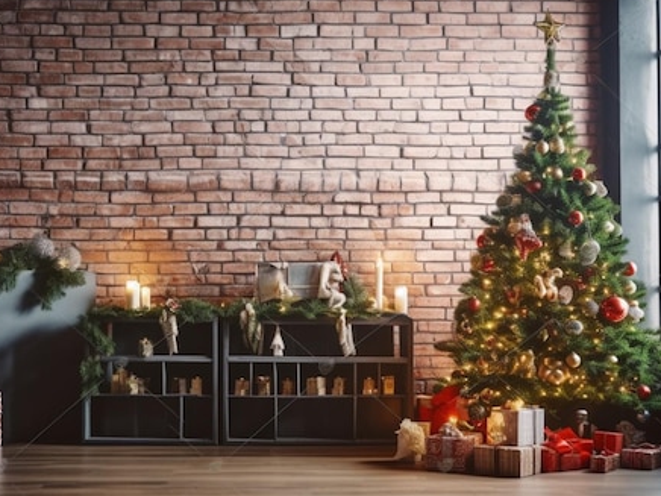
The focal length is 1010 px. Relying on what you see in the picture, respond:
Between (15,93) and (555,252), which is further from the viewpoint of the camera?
(15,93)

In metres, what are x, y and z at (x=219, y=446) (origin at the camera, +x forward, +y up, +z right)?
(6.06, -1.20, -0.67)

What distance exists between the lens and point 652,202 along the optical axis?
647cm

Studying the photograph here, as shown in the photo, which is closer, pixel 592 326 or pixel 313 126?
pixel 592 326

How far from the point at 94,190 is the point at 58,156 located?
0.34m

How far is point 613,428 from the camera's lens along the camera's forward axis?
5.80 meters

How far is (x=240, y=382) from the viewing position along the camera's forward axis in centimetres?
627

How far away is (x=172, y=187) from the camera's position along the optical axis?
673 cm

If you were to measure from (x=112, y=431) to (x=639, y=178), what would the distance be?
3704mm

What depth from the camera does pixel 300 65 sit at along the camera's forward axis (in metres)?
6.81

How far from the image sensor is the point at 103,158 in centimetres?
673

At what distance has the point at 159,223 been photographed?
6.72 m

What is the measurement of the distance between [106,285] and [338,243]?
1581mm

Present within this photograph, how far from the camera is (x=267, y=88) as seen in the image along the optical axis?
267 inches

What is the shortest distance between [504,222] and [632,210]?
1179 millimetres

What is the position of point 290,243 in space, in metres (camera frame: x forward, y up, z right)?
(6.73, 0.03, -0.27)

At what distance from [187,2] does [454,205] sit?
228 centimetres

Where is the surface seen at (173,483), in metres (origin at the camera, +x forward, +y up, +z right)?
(4.57, -1.07, -0.72)

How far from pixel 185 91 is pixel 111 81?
51 cm

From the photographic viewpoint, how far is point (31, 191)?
22.0 ft

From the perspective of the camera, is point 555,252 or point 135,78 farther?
point 135,78
